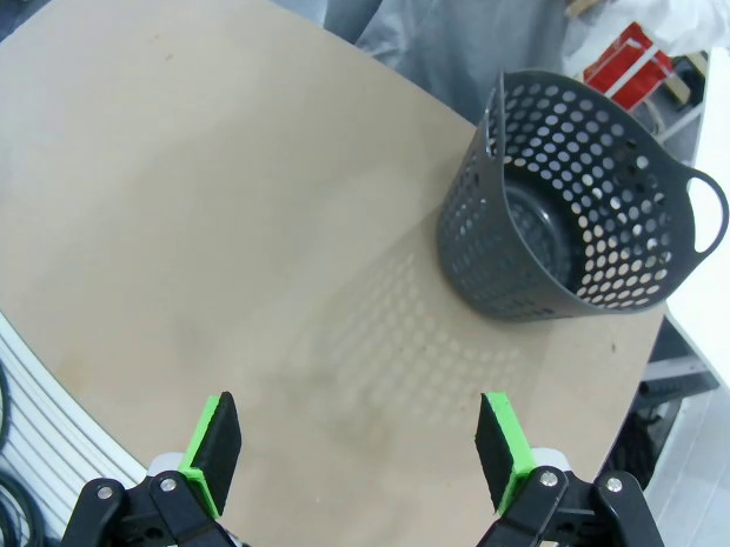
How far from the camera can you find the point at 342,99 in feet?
1.782

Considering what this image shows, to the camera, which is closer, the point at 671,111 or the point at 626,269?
the point at 626,269

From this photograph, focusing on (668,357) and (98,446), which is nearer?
(98,446)

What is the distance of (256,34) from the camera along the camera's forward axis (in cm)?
55.1

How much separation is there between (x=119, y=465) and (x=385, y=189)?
0.521 metres

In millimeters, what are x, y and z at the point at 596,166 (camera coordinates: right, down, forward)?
(279, -131, 453)

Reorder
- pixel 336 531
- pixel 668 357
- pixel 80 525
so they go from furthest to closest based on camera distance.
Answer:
pixel 668 357
pixel 336 531
pixel 80 525

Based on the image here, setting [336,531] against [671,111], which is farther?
[671,111]

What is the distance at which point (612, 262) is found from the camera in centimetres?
46.6

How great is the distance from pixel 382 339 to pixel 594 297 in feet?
0.879

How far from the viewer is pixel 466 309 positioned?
0.497 m

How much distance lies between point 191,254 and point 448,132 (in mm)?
370

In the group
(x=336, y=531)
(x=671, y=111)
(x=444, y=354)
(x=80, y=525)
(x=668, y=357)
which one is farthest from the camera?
(x=671, y=111)

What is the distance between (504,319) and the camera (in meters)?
0.491

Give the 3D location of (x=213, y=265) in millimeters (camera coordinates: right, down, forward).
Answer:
(-169, -10, 457)

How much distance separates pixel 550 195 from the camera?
1.764 feet

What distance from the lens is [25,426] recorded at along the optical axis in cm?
46.9

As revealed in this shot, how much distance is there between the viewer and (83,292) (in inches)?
16.52

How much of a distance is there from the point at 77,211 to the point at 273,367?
1.035ft

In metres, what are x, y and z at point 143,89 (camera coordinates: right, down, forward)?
(-0.307, -0.256, 0.499)

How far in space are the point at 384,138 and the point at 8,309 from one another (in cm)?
53.3

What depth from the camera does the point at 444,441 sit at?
45.2cm

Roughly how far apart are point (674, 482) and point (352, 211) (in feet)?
5.584
